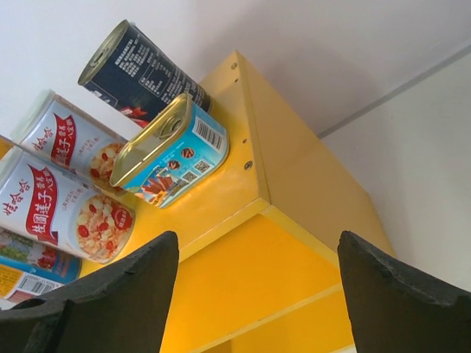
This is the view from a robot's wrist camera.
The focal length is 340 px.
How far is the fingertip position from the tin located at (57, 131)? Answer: Approx. 284 mm.
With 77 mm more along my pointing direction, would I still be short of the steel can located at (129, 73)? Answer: Yes.
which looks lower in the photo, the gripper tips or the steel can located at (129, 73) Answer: The gripper tips.
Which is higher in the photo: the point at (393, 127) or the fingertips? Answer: The point at (393, 127).
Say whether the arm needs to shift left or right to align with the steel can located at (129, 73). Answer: Left.
